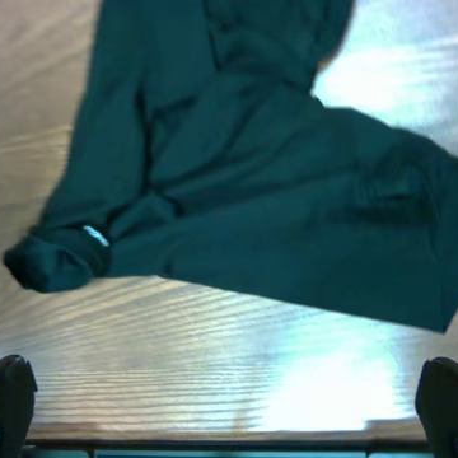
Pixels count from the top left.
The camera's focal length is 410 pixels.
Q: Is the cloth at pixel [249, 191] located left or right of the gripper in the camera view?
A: Right
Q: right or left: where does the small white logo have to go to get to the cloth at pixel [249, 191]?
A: Right
